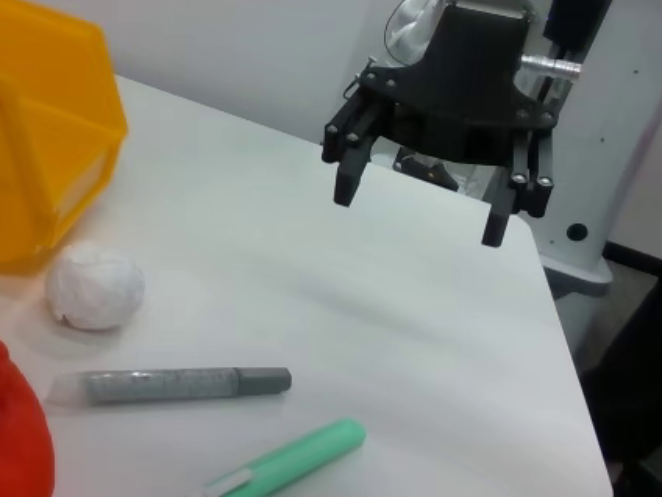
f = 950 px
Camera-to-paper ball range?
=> 48.6 centimetres
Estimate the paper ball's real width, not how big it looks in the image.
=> 5.1 centimetres
